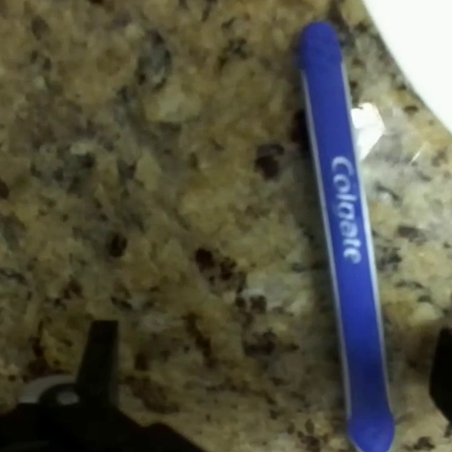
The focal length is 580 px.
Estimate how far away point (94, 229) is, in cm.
15.5
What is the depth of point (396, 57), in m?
0.133
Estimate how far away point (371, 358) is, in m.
0.146
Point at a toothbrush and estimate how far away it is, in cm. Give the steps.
Position in the image: (349, 229)
Edge pixels: (327, 249), (371, 243)
Size in the image = √((371 - 327)² + (249 - 243)²) = 44 px
Actual size ≈ 1.0 cm
Distance from the camera = focal length · actual size / size in the image = 580 · 1.0 / 44 = 13.2 cm
